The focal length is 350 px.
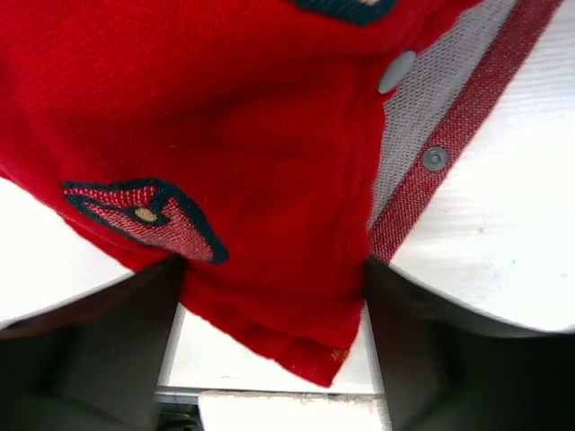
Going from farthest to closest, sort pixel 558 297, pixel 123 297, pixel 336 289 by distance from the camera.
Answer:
pixel 558 297 > pixel 336 289 > pixel 123 297

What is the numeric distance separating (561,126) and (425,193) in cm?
6.7

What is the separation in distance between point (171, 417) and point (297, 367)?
0.168 metres

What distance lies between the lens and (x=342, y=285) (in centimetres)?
13.6

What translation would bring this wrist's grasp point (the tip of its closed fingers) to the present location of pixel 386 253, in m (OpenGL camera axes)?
(0.061, -0.001, -0.039)

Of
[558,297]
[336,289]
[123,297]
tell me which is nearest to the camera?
[123,297]

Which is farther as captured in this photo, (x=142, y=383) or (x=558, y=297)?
(x=558, y=297)

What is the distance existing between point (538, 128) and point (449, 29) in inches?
2.54

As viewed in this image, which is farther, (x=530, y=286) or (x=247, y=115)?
(x=530, y=286)

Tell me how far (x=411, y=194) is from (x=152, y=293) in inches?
5.15

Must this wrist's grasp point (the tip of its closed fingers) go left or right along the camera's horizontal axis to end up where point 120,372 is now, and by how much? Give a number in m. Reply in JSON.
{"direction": "left", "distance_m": 0.037}

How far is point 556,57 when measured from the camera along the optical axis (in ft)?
0.504

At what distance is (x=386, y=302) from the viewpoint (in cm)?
10.5

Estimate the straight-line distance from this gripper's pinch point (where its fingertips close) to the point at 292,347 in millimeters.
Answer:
38

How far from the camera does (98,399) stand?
7.9cm

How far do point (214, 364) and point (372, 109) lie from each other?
7.57 inches

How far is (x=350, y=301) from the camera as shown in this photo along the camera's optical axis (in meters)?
0.140

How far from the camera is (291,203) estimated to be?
4.64 inches

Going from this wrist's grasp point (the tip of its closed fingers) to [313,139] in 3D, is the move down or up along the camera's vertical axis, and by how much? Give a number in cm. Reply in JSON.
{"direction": "up", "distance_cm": 4.3}

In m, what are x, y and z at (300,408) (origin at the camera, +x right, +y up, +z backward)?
(0.011, -0.126, -0.235)

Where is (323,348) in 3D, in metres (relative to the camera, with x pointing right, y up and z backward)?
(0.017, -0.054, -0.149)

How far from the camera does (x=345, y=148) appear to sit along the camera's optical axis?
12.1cm

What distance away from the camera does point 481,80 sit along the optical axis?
0.159 metres

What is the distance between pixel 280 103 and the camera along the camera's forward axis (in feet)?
0.350

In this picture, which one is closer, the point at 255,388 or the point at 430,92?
the point at 430,92

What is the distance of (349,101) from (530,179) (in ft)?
0.367

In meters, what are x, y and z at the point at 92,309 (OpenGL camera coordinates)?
(-0.047, -0.022, -0.086)
